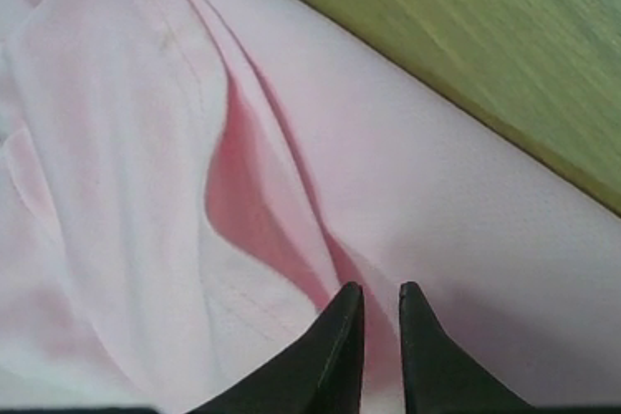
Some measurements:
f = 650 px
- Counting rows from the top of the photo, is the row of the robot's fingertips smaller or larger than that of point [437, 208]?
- Larger.
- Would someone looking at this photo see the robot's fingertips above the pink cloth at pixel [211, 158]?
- No.
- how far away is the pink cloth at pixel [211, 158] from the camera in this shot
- 7.0 inches.
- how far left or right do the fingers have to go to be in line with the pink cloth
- Left 1.8 inches.
